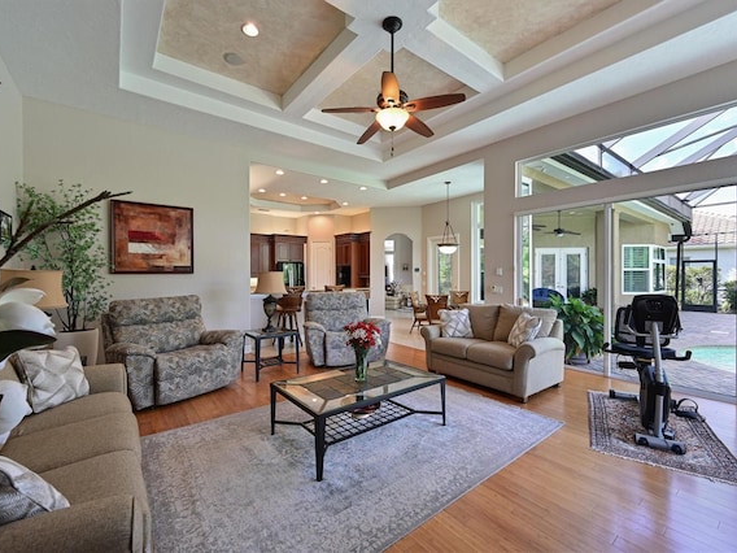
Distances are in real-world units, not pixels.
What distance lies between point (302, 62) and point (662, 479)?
4.75 meters

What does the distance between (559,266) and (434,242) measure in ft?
14.7

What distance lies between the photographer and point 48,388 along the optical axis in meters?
2.22

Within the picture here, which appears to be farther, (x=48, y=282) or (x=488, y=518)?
(x=48, y=282)

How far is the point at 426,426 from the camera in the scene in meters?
3.01

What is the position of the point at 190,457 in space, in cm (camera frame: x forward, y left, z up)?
(252, 128, -130)

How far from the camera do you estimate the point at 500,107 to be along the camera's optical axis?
4364 mm

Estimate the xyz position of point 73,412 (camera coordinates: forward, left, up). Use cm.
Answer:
(213, 180, -83)

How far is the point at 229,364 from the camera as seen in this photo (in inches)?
152

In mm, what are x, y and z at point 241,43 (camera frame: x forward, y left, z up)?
(3527, 1272, 2335)

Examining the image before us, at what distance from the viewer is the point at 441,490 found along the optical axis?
2.18 metres

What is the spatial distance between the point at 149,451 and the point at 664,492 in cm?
345

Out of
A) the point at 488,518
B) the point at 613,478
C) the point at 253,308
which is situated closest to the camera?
the point at 488,518

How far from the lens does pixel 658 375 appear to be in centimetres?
290

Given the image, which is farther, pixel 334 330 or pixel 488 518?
pixel 334 330

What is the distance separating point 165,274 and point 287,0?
359cm

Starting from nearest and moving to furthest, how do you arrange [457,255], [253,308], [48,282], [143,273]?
[48,282] → [143,273] → [253,308] → [457,255]

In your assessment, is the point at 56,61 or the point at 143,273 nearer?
the point at 56,61

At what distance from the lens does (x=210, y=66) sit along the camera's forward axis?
3951mm

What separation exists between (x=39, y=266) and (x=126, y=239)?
90 cm

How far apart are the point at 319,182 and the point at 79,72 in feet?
13.0

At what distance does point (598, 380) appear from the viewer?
4.26 metres

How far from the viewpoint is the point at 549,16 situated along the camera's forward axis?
321 cm
